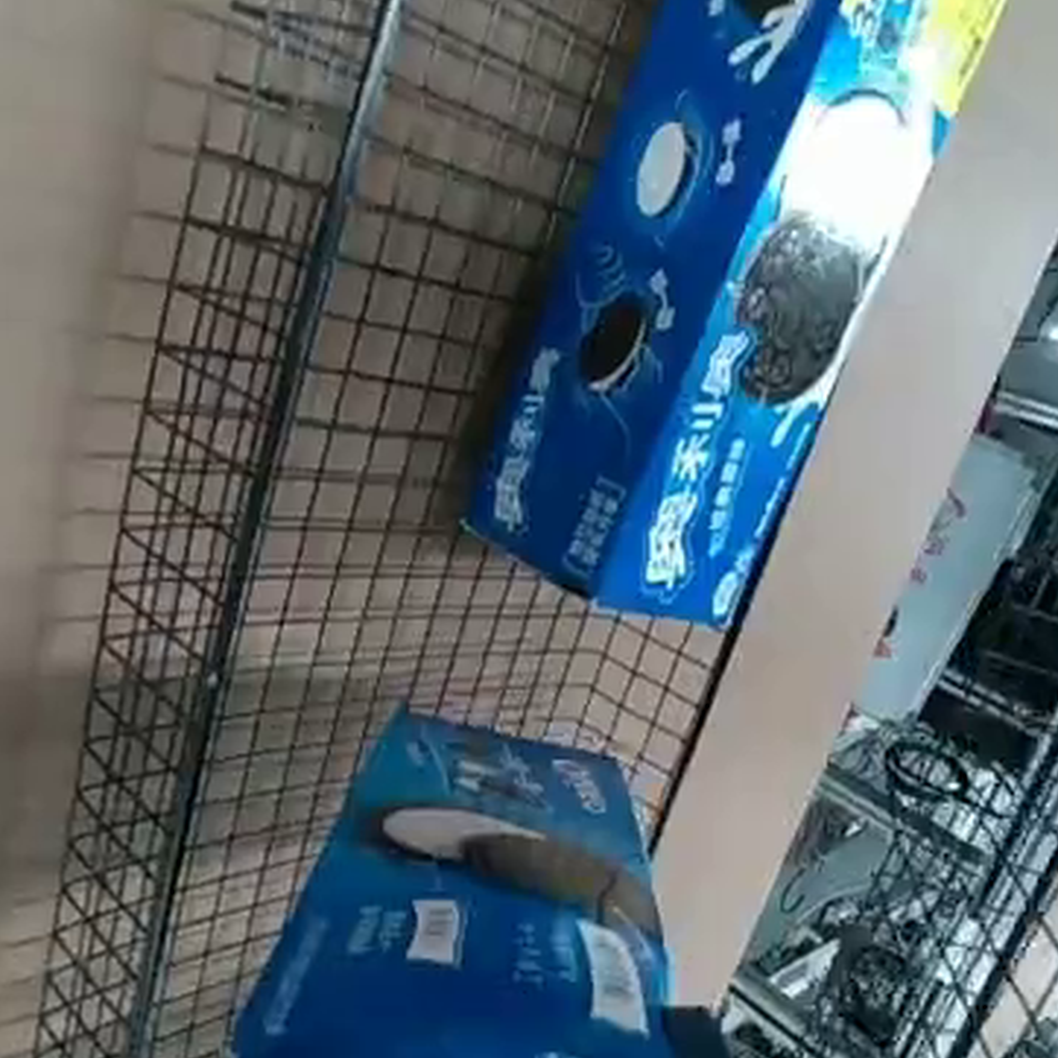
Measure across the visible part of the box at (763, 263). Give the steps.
Real span: about 7.4 cm
Edge pixels: (591, 187), (861, 306)
Span in the image = sqrt((861 - 591)^2 + (306 - 187)^2) = 295 px
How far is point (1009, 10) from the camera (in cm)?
39.8
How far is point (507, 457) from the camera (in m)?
0.292
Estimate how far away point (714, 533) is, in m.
0.292
